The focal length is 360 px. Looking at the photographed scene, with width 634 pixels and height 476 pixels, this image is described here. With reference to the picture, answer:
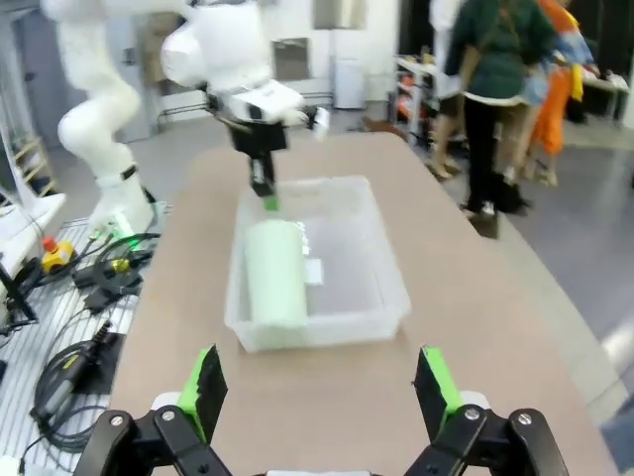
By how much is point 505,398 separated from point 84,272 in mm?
882

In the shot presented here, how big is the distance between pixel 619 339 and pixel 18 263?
2.367 metres

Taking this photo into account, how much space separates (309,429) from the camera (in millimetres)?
358

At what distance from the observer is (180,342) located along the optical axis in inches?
17.97

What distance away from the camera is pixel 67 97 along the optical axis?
128.34 inches

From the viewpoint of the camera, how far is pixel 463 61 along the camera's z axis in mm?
1619

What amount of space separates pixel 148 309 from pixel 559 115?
271.3cm

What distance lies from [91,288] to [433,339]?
2.478ft

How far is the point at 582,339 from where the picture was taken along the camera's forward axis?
1.308m

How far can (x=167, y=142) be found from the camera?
327.9cm

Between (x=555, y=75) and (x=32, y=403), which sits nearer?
(x=32, y=403)

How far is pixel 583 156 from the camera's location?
2805 mm

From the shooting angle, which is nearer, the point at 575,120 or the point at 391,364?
the point at 391,364

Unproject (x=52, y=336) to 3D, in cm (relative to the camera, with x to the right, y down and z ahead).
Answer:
(-59.1, 18.9, 63.2)

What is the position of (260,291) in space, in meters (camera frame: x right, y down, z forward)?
(-0.070, 0.047, 0.422)

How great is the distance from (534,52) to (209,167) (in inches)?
66.87

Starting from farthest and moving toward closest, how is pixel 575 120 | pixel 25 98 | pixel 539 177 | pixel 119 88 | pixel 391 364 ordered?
pixel 575 120
pixel 25 98
pixel 539 177
pixel 119 88
pixel 391 364

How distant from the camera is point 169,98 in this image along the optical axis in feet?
11.596

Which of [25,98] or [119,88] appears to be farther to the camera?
[25,98]

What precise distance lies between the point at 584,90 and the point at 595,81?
1.024 feet

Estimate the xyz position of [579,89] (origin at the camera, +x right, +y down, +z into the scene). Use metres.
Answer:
(1.808, -1.123, 1.860)

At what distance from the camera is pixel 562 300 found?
1.496 m

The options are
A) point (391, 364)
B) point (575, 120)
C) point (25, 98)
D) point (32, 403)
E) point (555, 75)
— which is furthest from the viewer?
point (575, 120)
